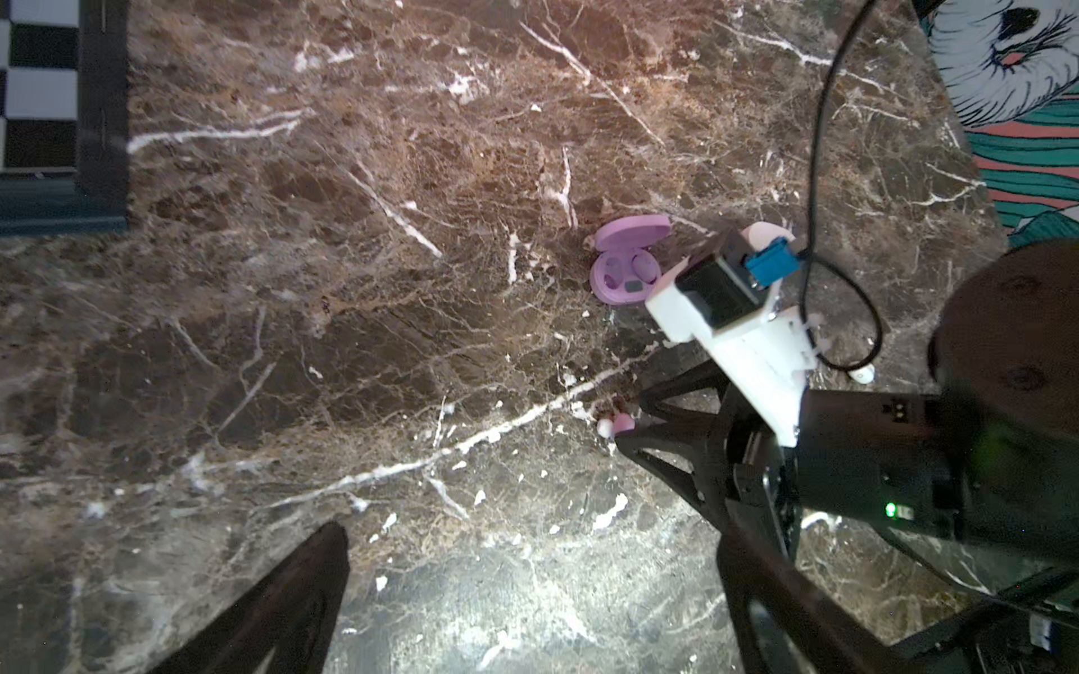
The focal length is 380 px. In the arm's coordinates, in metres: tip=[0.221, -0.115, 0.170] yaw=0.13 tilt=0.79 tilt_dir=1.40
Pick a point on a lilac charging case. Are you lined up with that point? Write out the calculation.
Lilac charging case: pixel (624, 277)
Going straight down, the gripper lands at: (452, 483)
Error right in the picture: about 0.123 m
Error up in the picture: about 0.137 m
Picture right, in the arm's axes = (cos(yaw), sin(yaw)) = (cos(0.13), sin(0.13)) = (0.992, 0.130)
Picture up, in the arm's axes = (-sin(yaw), cos(yaw)) = (-0.130, 0.992)
Move = error right * picture right + error up * picture up = 0.123 * (0.992, 0.130) + 0.137 * (-0.130, 0.992) = (0.104, 0.152) m
Goal = tip + move = (0.221, -0.115) + (0.104, 0.152) = (0.325, 0.037) m
Length of the move = sqrt(0.104^2 + 0.152^2) = 0.184 m
Lined up (within 0.02 m)? 0.184 >= 0.02, so no
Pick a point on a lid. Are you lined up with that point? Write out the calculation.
Lid: pixel (631, 232)
Going straight down, the gripper lands at: (452, 483)
Error right in the picture: about 0.115 m
Error up in the picture: about 0.158 m
Picture right, in the arm's axes = (cos(yaw), sin(yaw)) = (cos(0.13), sin(0.13)) = (0.992, 0.130)
Picture up, in the arm's axes = (-sin(yaw), cos(yaw)) = (-0.130, 0.992)
Move = error right * picture right + error up * picture up = 0.115 * (0.992, 0.130) + 0.158 * (-0.130, 0.992) = (0.094, 0.172) m
Goal = tip + move = (0.221, -0.115) + (0.094, 0.172) = (0.315, 0.057) m
Length of the move = sqrt(0.094^2 + 0.172^2) = 0.196 m
Lined up (within 0.02 m)? 0.196 >= 0.02, so no
